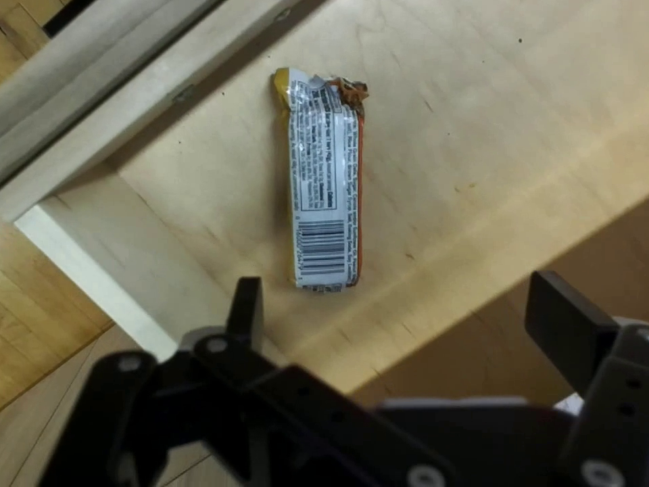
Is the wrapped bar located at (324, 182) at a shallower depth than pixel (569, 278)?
Yep.
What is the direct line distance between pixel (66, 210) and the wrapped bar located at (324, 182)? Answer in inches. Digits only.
4.9
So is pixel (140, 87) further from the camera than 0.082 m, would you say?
Yep.
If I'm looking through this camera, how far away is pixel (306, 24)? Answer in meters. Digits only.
0.255
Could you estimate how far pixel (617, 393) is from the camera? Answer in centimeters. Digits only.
8.8
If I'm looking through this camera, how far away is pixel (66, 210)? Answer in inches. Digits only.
7.9
